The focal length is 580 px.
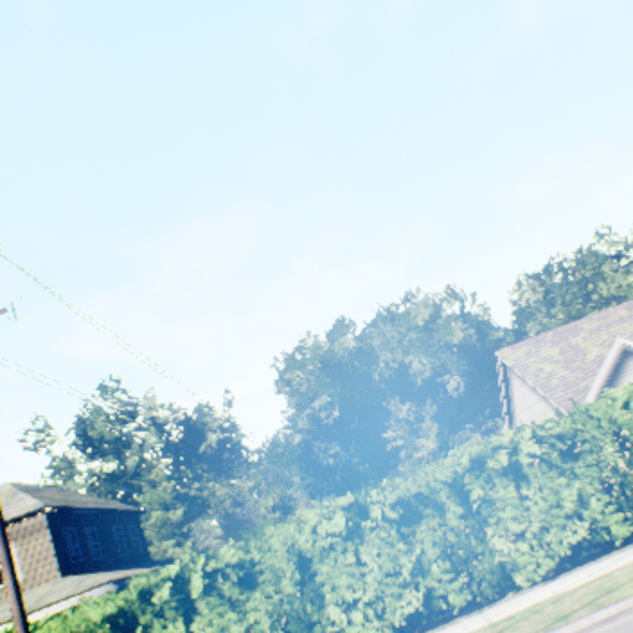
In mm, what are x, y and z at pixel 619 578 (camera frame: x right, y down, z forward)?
(5216, 4517, 8902)

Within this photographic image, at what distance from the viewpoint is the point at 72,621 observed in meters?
11.3

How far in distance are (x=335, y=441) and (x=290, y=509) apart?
13.3m

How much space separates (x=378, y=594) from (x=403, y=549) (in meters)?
1.02

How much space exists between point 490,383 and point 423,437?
145 ft

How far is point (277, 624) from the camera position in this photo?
1113cm

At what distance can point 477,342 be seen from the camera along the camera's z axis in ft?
247

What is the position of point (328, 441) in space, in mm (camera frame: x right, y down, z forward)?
(1506, 13451, 59361)

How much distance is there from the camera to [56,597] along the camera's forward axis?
823 inches

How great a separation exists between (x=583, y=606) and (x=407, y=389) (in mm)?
59261

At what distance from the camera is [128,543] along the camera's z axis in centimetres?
3115

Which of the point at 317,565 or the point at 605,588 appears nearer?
the point at 605,588

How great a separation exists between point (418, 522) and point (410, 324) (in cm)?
6613

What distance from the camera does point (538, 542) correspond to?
451 inches

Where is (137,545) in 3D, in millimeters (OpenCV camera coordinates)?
(-9929, 13189, 32618)

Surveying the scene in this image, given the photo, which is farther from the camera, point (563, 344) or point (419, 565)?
point (563, 344)

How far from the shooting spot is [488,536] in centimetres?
1147

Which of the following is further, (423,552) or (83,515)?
(83,515)

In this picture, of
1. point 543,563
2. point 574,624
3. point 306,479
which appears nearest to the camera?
point 574,624

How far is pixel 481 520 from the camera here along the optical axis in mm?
11700

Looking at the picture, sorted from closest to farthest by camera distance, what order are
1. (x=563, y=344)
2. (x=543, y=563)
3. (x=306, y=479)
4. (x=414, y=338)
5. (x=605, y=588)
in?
1. (x=605, y=588)
2. (x=543, y=563)
3. (x=563, y=344)
4. (x=306, y=479)
5. (x=414, y=338)

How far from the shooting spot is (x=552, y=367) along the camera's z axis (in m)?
24.9

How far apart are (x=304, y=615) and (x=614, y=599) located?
6202mm
